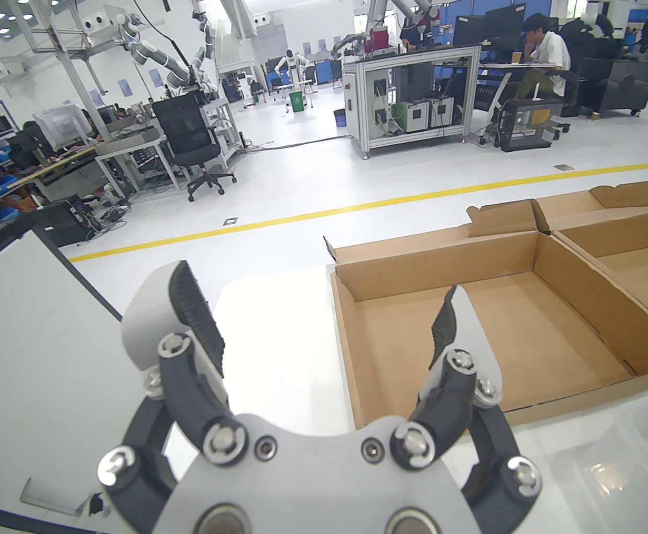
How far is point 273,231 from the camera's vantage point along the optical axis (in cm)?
200.6

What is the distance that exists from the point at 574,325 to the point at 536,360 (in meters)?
0.083

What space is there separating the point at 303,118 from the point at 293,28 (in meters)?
1.934

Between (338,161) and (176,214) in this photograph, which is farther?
(338,161)

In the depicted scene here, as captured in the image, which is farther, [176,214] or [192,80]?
[192,80]

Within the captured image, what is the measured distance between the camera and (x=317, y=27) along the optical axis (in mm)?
5162

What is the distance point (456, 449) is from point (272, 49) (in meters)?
7.379

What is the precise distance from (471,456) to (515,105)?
3.081 m

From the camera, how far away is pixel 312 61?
18.060 feet

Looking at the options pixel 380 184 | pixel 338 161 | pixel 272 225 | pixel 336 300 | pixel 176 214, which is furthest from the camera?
pixel 338 161

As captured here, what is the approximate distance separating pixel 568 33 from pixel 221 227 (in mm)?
3897

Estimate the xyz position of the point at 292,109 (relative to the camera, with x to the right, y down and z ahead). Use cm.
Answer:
(-77.2, -384.7, 612.4)

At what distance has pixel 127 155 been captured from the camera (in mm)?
3270

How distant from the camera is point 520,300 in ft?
1.152

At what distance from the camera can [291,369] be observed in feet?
1.097

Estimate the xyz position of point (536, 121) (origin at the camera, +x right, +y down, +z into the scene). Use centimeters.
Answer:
(203.3, -139.6, 232.3)

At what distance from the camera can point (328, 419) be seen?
0.283m

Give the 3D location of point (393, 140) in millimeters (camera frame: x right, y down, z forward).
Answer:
(774, -1407, 2821)

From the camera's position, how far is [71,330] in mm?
398

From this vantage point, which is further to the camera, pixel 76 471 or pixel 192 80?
pixel 192 80

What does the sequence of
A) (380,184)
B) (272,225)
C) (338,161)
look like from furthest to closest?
1. (338,161)
2. (380,184)
3. (272,225)

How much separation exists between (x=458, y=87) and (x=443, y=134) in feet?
1.896

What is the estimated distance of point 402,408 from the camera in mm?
269
